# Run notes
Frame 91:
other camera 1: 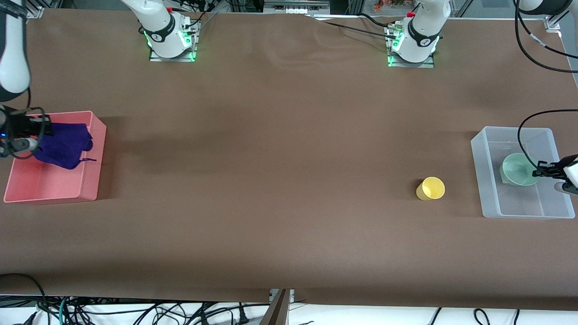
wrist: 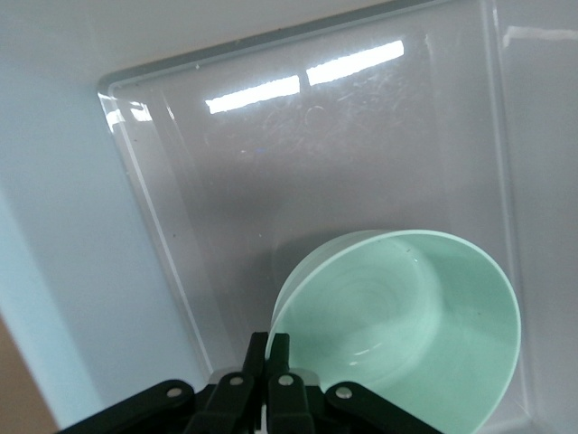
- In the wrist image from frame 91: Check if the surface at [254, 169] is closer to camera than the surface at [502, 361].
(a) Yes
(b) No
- (b)
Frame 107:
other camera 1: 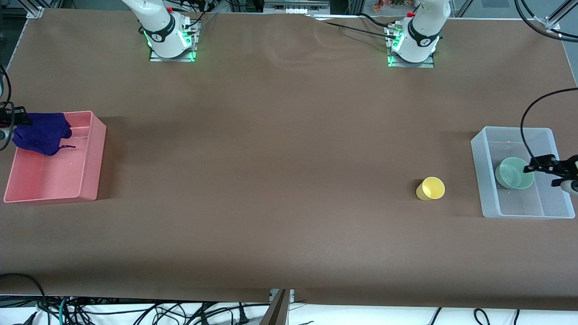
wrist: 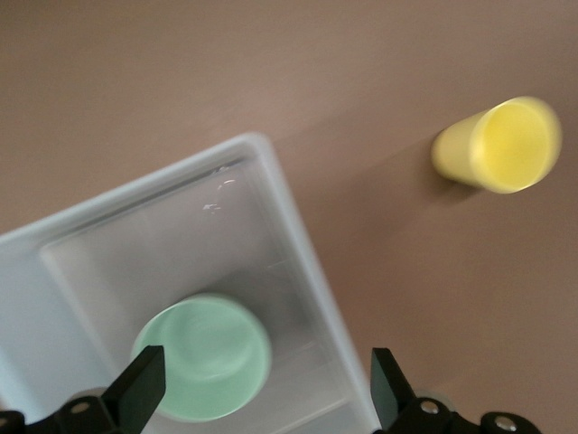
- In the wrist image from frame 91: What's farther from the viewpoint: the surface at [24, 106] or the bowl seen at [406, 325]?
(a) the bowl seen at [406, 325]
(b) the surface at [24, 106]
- (a)
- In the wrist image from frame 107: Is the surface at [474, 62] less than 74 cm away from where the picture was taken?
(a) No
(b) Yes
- (b)
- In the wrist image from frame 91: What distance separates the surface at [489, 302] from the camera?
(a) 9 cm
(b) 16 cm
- (b)
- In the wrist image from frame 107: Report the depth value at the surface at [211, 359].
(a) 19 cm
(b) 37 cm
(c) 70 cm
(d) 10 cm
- (b)
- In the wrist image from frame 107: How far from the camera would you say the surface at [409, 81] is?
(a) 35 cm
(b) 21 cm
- (a)
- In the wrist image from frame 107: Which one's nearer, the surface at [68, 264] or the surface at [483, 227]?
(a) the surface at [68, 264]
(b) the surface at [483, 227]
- (a)
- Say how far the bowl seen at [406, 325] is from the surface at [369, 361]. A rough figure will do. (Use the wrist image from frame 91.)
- 3 cm
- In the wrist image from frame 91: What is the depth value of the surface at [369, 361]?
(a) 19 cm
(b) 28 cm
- (a)
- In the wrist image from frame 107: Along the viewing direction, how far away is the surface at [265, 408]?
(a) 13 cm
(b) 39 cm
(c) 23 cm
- (b)
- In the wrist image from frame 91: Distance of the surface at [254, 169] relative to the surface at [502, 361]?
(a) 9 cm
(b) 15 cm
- (b)
